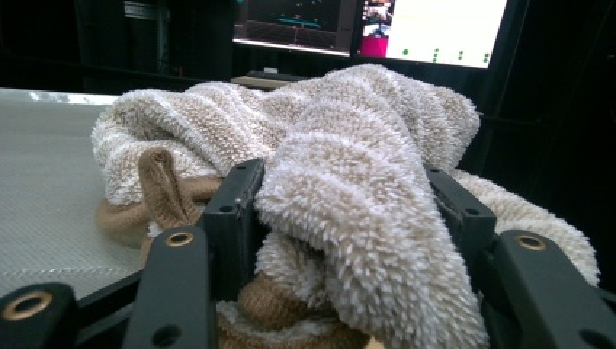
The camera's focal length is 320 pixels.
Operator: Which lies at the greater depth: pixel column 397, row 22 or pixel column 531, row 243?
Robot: pixel column 397, row 22
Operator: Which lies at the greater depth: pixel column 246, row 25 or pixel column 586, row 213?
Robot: pixel column 246, row 25
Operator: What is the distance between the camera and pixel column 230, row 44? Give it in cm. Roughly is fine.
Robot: 147
